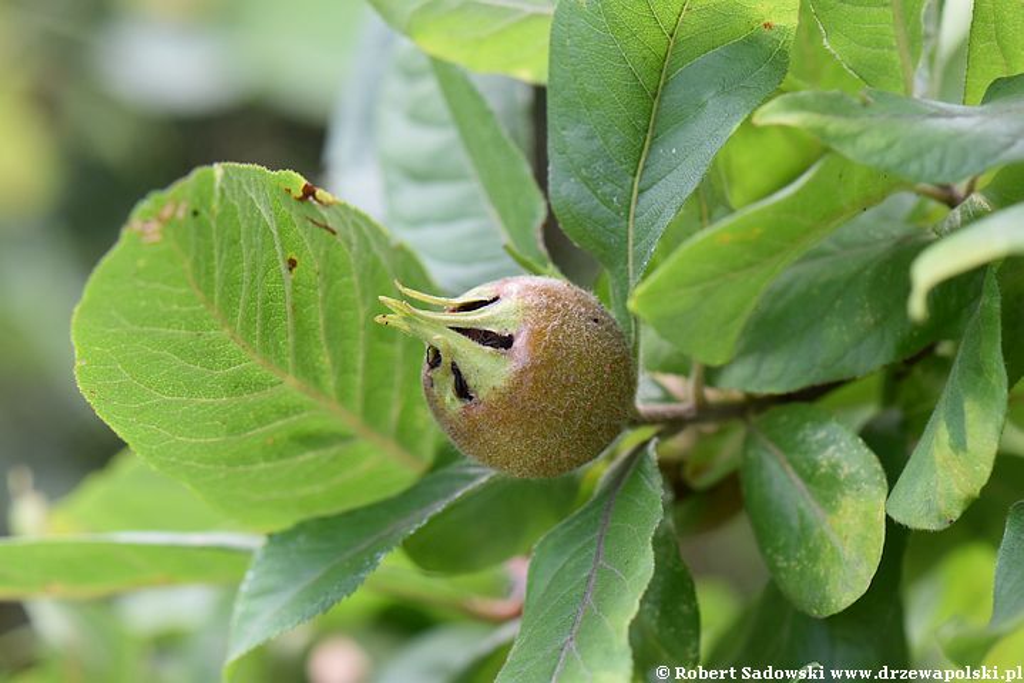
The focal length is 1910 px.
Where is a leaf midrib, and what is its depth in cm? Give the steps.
Location: (291, 379)
Edge pixels: (171, 245), (422, 470)
Size in pixels = sqrt((422 - 171)**2 + (470 - 245)**2) = 337 px
Real size ~ 5.4 cm
Depth = focal length * real size / size in pixels = 1910 * 5.4 / 337 = 30.6 cm
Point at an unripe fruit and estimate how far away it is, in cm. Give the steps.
Location: (523, 373)
Edge pixels: (380, 299), (625, 421)
Size in pixels = sqrt((625 - 380)**2 + (421 - 299)**2) = 274 px
Real size ~ 3.8 cm
Depth = focal length * real size / size in pixels = 1910 * 3.8 / 274 = 26.5 cm
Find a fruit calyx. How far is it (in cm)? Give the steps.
Location: (460, 339)
Edge pixels: (380, 296), (510, 372)
Size in pixels = sqrt((510 - 380)**2 + (372 - 296)**2) = 151 px
Real size ~ 2.0 cm
Depth = focal length * real size / size in pixels = 1910 * 2.0 / 151 = 25.3 cm
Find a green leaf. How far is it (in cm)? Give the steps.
Location: (255, 347)
Edge pixels: (133, 214), (389, 493)
Size in pixels = sqrt((389 - 133)**2 + (493 - 214)**2) = 379 px
Real size ~ 5.5 cm
Depth = focal length * real size / size in pixels = 1910 * 5.5 / 379 = 27.7 cm
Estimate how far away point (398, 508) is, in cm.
30.7
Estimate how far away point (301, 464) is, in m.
0.303
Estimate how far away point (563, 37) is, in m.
0.269
